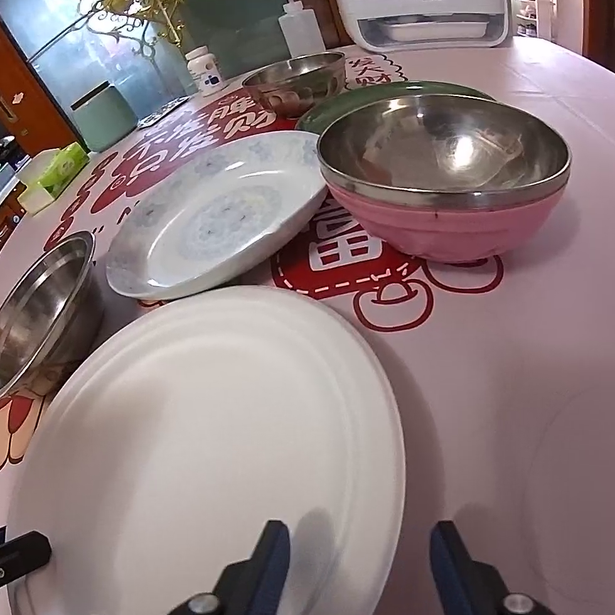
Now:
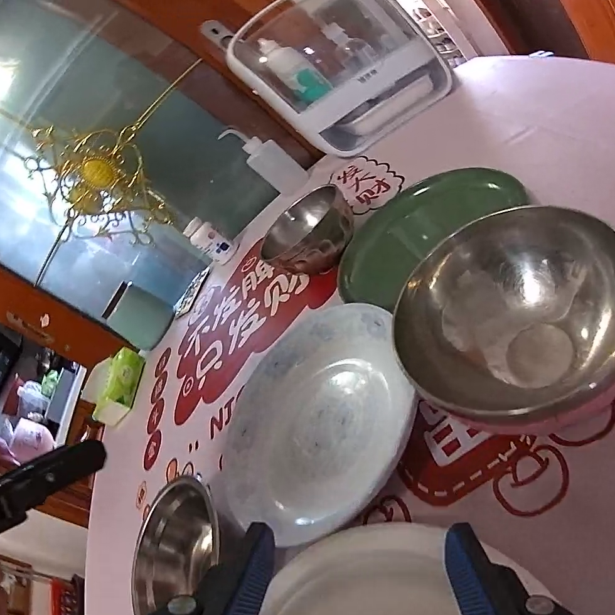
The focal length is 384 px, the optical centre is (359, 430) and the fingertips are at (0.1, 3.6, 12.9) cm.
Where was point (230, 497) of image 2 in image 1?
[109, 260]
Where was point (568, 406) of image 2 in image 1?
[450, 204]
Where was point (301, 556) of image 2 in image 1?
[150, 315]
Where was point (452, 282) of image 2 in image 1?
[396, 122]
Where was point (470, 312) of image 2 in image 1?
[398, 146]
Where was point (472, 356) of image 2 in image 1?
[381, 174]
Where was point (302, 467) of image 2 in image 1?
[188, 247]
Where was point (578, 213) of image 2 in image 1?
[537, 120]
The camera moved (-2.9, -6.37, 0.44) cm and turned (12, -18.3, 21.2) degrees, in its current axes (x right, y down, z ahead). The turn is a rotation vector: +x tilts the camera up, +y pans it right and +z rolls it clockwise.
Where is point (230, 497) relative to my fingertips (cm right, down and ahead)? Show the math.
In image 1: (109, 260)
Lens distortion: too large to triangulate
Depth ≈ 27.5 cm
Right of the camera ≈ -9.7 cm
Down from the camera ≈ 5.0 cm
Offset = (right, down, depth) - fingertips = (-9.7, 5.0, 27.5) - (0.1, 3.6, 12.9) = (-9.8, 1.4, 14.6) cm
If I closed now, would that point be between the fingertips? no
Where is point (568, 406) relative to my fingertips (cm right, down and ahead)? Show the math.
In image 1: (450, 204)
Lens distortion: too large to triangulate
Depth ≈ 12.1 cm
Right of the camera ≈ 7.3 cm
Down from the camera ≈ -0.8 cm
Offset = (right, down, depth) - fingertips = (7.3, -0.8, 12.1) - (0.1, 3.6, 12.9) = (7.2, -4.4, -0.8) cm
If I closed now, would that point be between the fingertips? no
